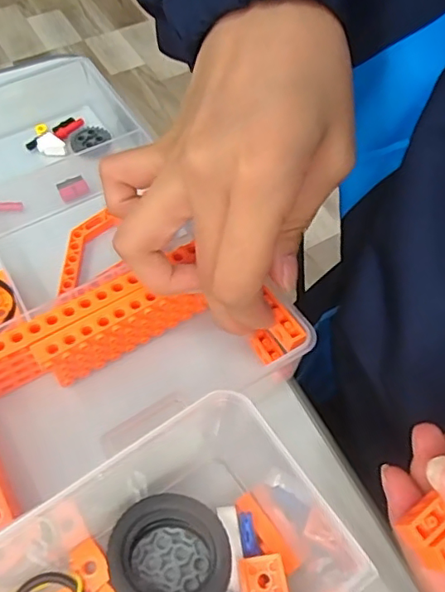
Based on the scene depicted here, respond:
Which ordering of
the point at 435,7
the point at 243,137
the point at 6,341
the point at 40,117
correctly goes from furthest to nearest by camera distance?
the point at 40,117
the point at 435,7
the point at 6,341
the point at 243,137

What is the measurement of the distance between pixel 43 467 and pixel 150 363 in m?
0.065

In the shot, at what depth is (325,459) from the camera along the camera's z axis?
0.251 m

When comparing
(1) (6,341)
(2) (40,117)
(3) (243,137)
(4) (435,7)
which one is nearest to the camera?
(3) (243,137)

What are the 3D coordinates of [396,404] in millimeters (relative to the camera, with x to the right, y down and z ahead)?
(88, 54, 287)

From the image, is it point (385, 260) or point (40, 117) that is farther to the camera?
point (40, 117)

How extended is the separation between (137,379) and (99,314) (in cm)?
4.1

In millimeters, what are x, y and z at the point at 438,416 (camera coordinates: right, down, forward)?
(104, 57, 276)

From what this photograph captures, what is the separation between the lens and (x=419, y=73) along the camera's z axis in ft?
0.891

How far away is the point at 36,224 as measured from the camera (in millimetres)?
305

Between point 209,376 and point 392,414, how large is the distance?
0.098 meters

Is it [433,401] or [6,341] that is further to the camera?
[433,401]

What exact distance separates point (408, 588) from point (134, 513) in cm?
10.8

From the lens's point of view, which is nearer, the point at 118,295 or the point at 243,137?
the point at 243,137

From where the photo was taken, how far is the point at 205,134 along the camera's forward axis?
0.646 feet

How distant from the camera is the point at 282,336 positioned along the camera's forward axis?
243 mm

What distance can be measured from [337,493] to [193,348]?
9.1 centimetres

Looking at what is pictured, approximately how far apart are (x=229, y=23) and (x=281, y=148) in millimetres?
64

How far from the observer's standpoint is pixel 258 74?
0.194 meters

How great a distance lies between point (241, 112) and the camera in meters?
0.192

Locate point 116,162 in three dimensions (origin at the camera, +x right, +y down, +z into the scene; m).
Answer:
(-0.044, -0.056, 0.223)

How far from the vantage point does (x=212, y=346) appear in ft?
0.897

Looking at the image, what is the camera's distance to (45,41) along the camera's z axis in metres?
1.350
